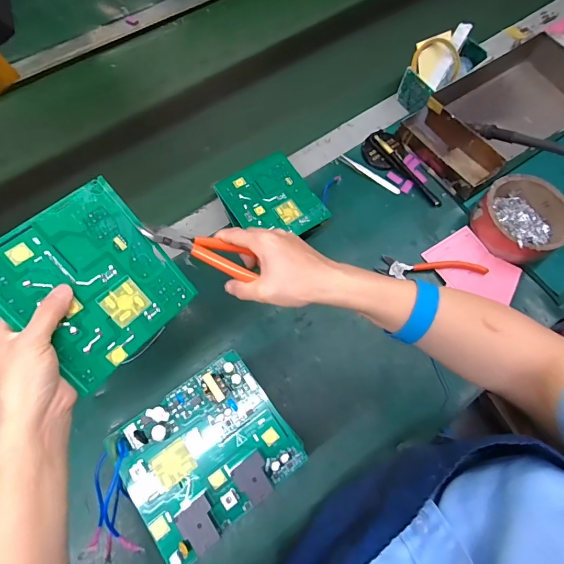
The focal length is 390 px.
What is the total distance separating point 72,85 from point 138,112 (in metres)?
0.13

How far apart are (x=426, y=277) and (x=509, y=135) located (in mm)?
242

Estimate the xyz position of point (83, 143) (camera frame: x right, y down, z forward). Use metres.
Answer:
(-0.329, -0.231, 0.635)

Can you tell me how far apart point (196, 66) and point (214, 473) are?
0.66 m

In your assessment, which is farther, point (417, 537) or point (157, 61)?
point (157, 61)

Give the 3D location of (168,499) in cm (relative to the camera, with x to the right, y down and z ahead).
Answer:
(-9.0, 17.3, 32.3)

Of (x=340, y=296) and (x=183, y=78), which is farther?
(x=183, y=78)

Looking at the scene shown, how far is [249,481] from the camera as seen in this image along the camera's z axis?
1.033ft

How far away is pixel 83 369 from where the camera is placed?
31.0cm

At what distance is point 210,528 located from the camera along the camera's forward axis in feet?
0.99

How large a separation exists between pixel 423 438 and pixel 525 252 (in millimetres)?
282

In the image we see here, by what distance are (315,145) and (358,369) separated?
36.0 centimetres

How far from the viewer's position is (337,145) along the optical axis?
625mm

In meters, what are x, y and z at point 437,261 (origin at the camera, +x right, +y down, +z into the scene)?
(0.221, -0.031, 0.555)

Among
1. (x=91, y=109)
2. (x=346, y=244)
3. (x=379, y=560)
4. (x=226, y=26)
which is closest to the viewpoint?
(x=379, y=560)

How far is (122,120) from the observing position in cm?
67.0

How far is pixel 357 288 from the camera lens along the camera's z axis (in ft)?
1.05

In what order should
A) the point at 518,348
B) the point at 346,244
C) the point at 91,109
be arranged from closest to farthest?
1. the point at 518,348
2. the point at 346,244
3. the point at 91,109

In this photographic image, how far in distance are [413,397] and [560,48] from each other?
24.83 inches

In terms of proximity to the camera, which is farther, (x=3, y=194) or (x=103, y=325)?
(x=3, y=194)

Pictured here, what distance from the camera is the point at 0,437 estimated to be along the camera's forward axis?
0.26 meters

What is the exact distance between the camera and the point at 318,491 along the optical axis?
17.83 inches

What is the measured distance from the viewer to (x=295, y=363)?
51.5 centimetres
